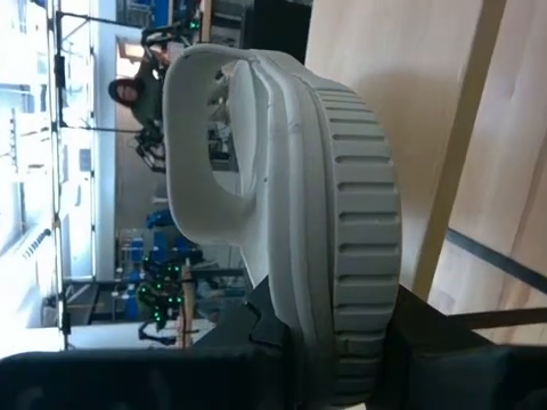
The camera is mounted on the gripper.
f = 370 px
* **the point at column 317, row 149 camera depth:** 74 millimeters
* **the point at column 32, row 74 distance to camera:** 4033 millimeters
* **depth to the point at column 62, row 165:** 4412 millimeters
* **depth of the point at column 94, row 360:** 35 millimeters
